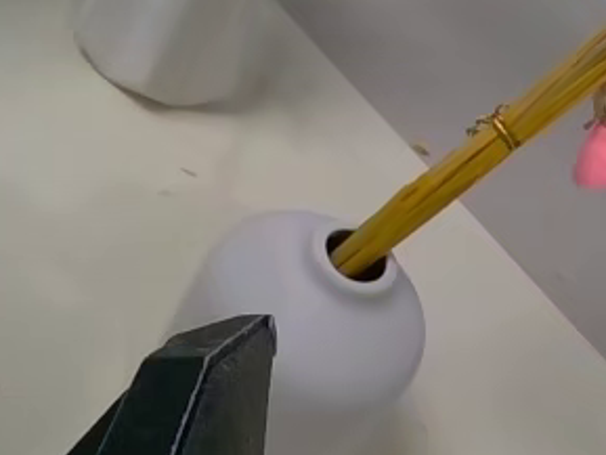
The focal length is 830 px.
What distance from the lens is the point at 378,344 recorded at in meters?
0.23

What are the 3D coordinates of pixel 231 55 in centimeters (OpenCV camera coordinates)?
(-3.1, -7.6, 37.8)

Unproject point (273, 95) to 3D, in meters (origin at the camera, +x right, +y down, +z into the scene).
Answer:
(-0.014, -0.068, 0.436)

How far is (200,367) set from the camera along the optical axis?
0.08 m

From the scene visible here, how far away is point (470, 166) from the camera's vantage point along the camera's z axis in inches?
8.55

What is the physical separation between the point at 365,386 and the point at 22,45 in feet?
0.77

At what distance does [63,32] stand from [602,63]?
0.27 m

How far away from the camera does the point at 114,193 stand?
1.130 feet

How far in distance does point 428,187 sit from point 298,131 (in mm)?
214

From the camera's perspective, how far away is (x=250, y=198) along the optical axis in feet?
1.24

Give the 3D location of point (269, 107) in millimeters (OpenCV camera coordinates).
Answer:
(-16, -61, 428)

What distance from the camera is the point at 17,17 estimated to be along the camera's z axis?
38.5cm

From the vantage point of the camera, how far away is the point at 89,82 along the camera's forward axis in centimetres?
37.8

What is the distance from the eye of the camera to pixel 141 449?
2.74 inches

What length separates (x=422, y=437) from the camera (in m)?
0.33

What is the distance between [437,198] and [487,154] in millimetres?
18
